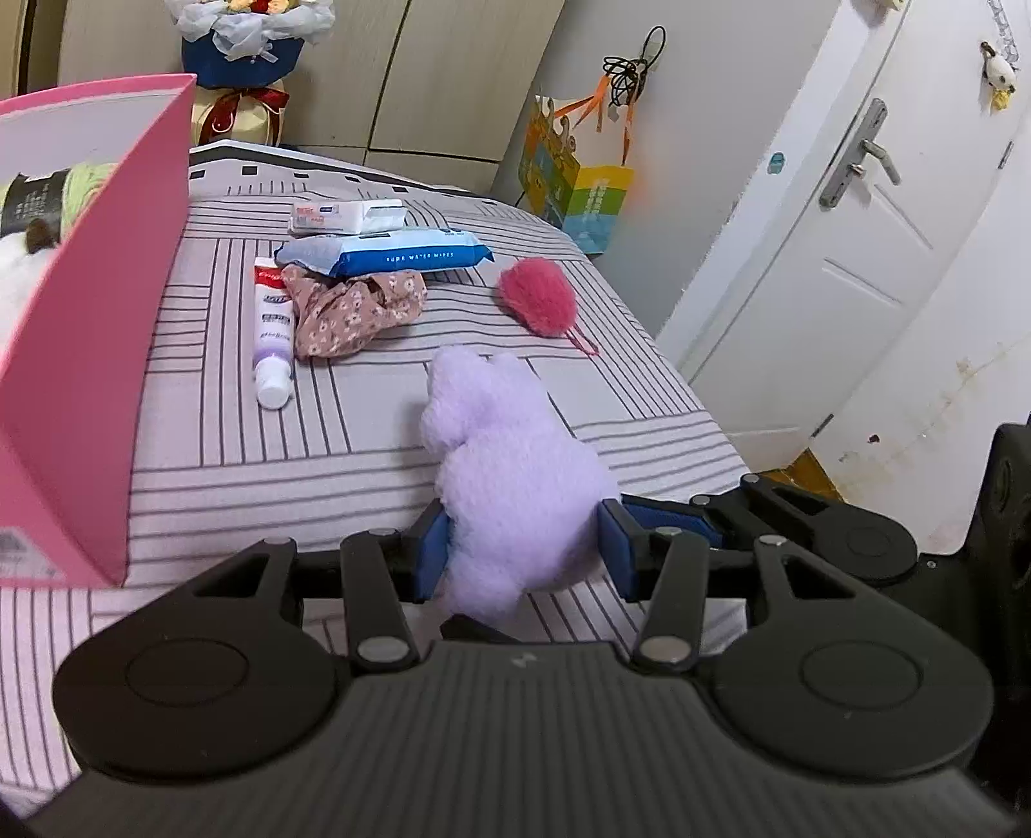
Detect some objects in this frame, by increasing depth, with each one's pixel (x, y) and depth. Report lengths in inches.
- white toothpaste tube: [274, 307]; 9.5 in
- blue wipes packet: [422, 249]; 11.0 in
- white toothpaste tube: [354, 217]; 11.1 in
- pink pom-pom: [537, 289]; 12.7 in
- colorful paper gift bag: [574, 175]; 27.2 in
- black cable: [628, 77]; 27.4 in

